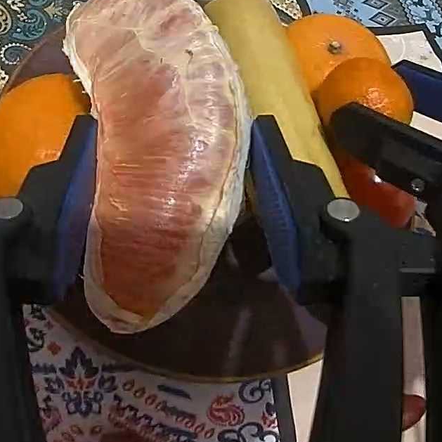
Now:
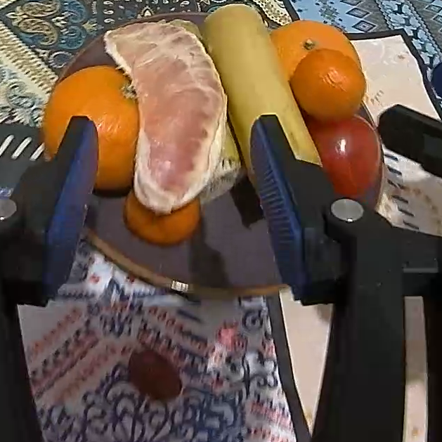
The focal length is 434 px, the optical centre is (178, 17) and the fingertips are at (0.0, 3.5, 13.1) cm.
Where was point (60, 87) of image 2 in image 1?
[9, 91]
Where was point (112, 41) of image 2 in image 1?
[74, 27]
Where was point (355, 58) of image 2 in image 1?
[388, 64]
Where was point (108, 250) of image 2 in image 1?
[67, 326]
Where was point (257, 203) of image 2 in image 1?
[258, 232]
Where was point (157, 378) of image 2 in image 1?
out of view
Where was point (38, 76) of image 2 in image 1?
out of view
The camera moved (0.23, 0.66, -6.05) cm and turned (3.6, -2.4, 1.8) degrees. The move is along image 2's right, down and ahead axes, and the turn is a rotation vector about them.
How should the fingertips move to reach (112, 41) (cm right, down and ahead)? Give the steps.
In image 1: (74, 27)
Lens distortion: small
With the camera's turn undone = (74, 27) rotated by (-3.6, 2.4, -1.8) degrees = (93, 57)
Parallax in x = 93 - 112 = -19 px
Pixels from centre = 93 - 178 = -85 px
Depth = (focal length * move right - pixels from centre * move ahead) / parallax = (434 * 0.23 - (-85) * (-6.05)) / (-19) = (99.82 - 514.25) / (-19) = -414.43 / (-19) = 21.8 cm
Right of the camera = (x - centre x) * depth / focal length = (112 - 178) * 21.8 / 434 = -3.3 cm
Down from the camera = (y - centre y) * depth / focal length = (41 - 17) * 21.8 / 434 = 1.2 cm
From the fingertips = (right, down, depth) - fingertips = (-3.3, 1.2, 21.8) - (0.0, 3.5, 13.1) = (-3.3, -2.3, 8.7) cm
Is that point where the fingertips would close? no
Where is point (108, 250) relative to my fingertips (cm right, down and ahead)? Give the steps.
In image 1: (67, 326)
Lens distortion: too large to triangulate
Estimated depth ≈ 16.6 cm
Right of the camera ≈ -3.0 cm
Down from the camera ≈ 10.1 cm
From the fingertips = (right, down, depth) - fingertips = (-3.0, 10.1, 16.6) - (0.0, 3.5, 13.1) = (-3.0, 6.6, 3.5) cm
Is that point where the fingertips would close? no
